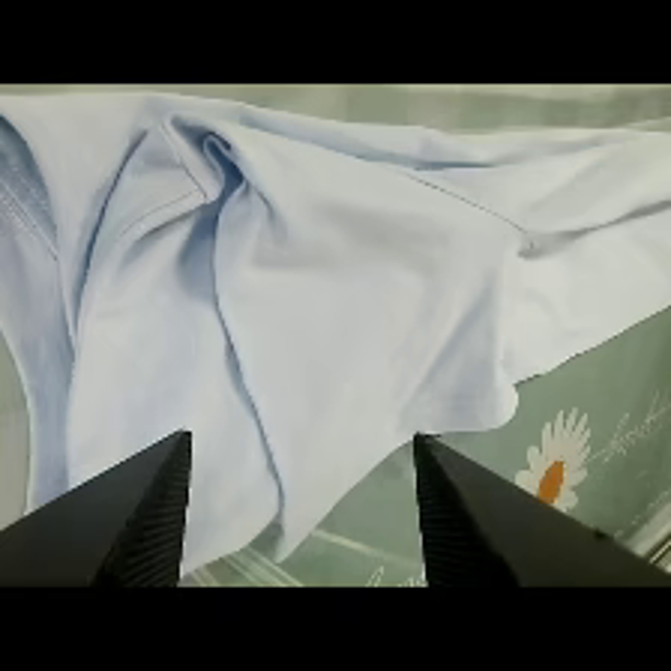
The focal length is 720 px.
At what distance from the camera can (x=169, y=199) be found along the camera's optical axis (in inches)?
9.58

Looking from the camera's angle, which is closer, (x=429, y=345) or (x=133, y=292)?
(x=133, y=292)

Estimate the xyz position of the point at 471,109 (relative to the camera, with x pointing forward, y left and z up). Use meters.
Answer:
(0.345, -0.076, 0.114)

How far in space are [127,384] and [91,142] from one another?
0.270 ft

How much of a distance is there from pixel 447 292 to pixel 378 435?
0.082 meters

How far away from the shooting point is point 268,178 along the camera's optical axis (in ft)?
0.887

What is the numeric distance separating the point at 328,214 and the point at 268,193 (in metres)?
0.034

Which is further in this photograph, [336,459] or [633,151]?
[633,151]

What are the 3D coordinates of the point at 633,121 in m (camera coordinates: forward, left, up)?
(0.464, -0.207, 0.146)

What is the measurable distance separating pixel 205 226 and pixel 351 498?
16.8 cm

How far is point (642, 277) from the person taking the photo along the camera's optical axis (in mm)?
543

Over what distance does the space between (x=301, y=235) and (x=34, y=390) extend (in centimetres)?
11.9

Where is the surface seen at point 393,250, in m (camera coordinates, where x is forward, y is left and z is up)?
(0.332, -0.037, 0.045)

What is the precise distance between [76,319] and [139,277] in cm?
2.6

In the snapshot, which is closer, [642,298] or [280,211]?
[280,211]

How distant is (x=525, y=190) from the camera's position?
396 millimetres

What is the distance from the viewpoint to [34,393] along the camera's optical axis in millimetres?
228

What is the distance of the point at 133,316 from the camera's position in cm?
24.6

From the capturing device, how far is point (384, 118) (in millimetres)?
305

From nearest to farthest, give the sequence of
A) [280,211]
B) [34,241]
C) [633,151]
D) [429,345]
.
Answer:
1. [34,241]
2. [280,211]
3. [429,345]
4. [633,151]

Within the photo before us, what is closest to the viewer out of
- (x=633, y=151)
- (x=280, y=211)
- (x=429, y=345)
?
(x=280, y=211)

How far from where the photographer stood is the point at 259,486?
310mm

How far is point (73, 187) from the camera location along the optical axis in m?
0.220
